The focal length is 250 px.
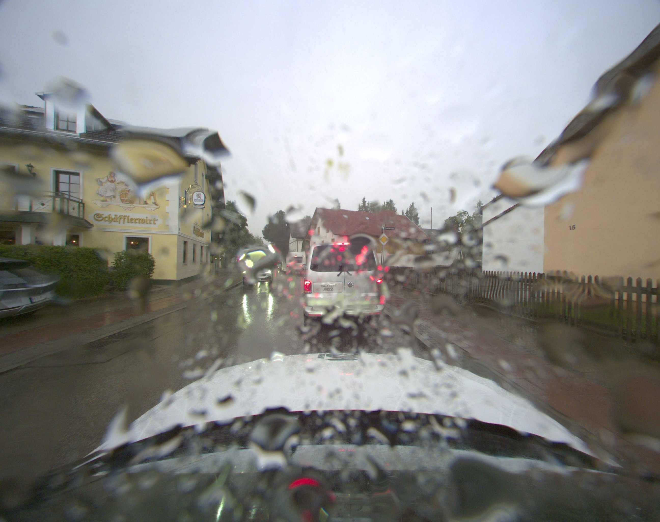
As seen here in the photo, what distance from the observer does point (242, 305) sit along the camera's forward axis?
348 inches

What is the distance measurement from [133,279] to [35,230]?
172 inches

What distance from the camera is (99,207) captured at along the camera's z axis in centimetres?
1209

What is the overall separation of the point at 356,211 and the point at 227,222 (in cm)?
1930

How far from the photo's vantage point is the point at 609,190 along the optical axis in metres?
6.48

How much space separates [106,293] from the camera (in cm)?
1029

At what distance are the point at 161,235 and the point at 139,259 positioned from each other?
2001 millimetres

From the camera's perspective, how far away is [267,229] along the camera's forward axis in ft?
249

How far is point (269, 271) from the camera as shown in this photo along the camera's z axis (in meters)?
16.8

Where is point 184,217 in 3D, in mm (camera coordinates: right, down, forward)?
(-8798, -2429, 14497)

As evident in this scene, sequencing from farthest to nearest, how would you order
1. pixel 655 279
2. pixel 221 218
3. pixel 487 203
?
pixel 221 218 → pixel 487 203 → pixel 655 279

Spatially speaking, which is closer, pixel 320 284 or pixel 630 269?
pixel 320 284

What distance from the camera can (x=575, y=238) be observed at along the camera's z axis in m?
7.17

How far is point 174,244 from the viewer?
43.1 feet

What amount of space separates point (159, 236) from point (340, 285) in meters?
12.1

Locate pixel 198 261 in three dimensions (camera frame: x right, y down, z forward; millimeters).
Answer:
(-10267, 162, 18603)

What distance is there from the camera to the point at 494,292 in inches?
254

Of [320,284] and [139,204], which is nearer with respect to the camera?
[320,284]

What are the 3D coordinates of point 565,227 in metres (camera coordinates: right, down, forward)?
(6.91, -0.95, 7.40)

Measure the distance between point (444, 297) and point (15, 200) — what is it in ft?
57.4

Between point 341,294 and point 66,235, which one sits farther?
point 66,235

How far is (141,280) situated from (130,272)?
58cm

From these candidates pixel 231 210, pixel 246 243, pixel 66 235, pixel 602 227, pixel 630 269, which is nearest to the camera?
pixel 630 269
